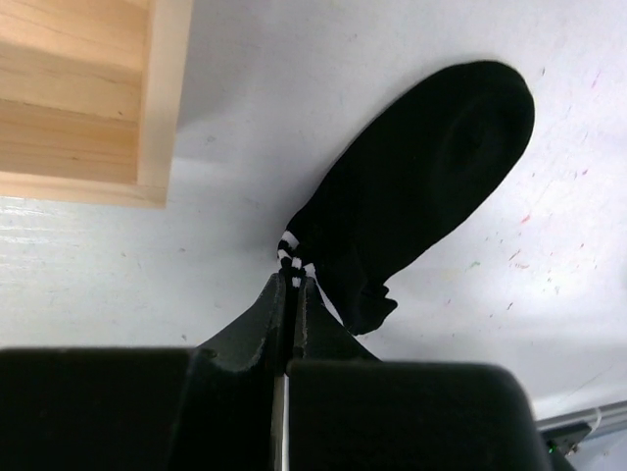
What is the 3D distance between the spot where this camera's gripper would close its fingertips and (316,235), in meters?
0.030

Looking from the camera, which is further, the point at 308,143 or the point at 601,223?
the point at 601,223

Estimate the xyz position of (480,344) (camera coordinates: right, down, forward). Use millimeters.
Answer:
(129, 81, 291)

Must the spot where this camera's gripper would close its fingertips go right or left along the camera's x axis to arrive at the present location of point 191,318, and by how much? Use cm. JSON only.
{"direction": "left", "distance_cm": 5.1}

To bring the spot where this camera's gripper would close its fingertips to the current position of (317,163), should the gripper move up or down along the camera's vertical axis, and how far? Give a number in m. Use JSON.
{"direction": "up", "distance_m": 0.048}

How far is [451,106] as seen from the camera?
157mm

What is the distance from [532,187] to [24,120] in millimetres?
228

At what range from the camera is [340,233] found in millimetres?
175

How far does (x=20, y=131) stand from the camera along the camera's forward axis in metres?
0.104

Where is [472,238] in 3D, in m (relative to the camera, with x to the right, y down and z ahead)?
(0.091, 0.001, 0.217)

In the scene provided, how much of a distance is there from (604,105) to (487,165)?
75 millimetres

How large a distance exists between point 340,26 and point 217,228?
8.8 cm

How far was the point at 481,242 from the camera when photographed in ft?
0.729

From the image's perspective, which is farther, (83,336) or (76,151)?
(83,336)

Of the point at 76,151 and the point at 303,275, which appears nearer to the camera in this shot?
the point at 76,151

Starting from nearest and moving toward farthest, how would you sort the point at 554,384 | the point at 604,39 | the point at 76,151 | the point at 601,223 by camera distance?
1. the point at 76,151
2. the point at 604,39
3. the point at 601,223
4. the point at 554,384

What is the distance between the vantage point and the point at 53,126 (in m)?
0.111

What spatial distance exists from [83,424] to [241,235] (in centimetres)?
13.5

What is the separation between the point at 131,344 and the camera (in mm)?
176

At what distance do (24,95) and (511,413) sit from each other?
13.7cm

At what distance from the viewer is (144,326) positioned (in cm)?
17.2

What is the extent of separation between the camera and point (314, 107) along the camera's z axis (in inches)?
5.65

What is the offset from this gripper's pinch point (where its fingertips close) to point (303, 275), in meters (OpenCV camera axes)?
(0.002, -0.003, 0.003)

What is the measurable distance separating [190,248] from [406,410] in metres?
0.140

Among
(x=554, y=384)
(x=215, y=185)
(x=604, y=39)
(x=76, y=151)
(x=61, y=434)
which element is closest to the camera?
(x=61, y=434)

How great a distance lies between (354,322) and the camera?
213 millimetres

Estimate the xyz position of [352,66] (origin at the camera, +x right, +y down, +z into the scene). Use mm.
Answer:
(15, -63, 139)
